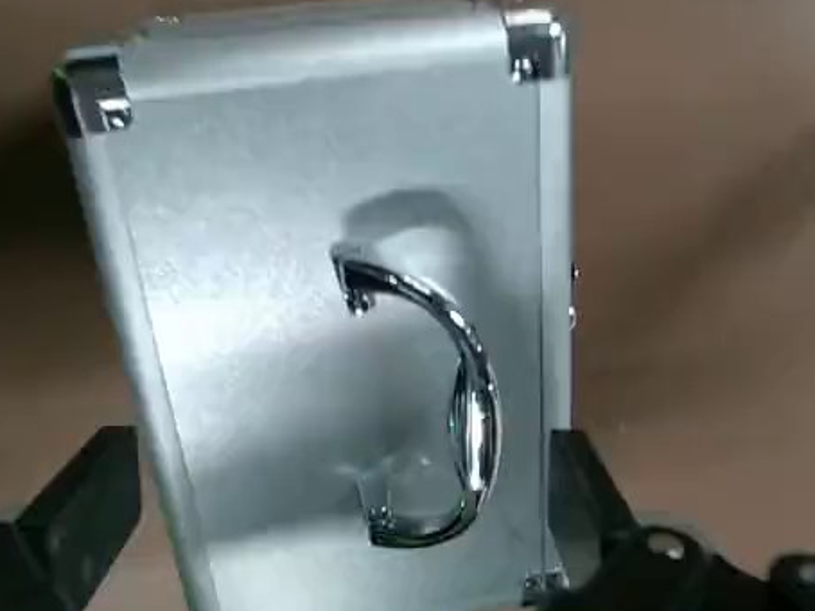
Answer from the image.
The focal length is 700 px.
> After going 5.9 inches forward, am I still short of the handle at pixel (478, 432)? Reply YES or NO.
NO
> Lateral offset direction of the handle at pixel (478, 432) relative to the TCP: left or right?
right
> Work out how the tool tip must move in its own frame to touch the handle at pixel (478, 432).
1.5 inches right, 1.2 inches down, 2.8 inches forward
